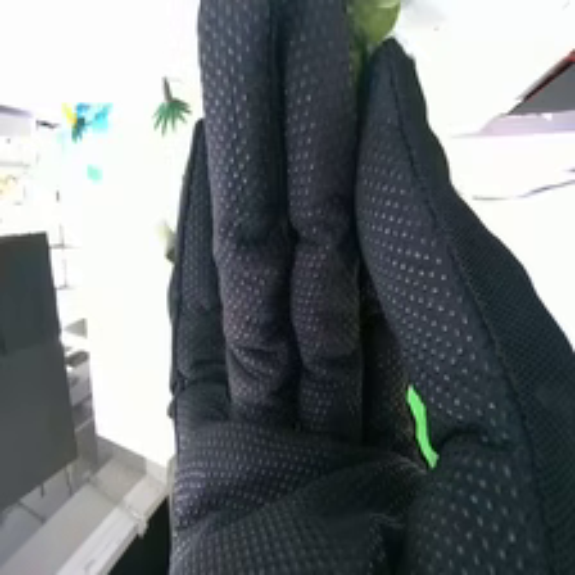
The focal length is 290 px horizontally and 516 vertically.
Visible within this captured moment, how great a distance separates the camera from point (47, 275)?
0.755m

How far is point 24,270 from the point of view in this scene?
0.709 meters

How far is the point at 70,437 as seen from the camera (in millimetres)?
774

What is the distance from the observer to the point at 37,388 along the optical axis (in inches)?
28.36

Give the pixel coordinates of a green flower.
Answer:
[373,19]

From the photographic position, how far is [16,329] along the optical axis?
0.691 metres

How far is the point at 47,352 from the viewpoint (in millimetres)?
745
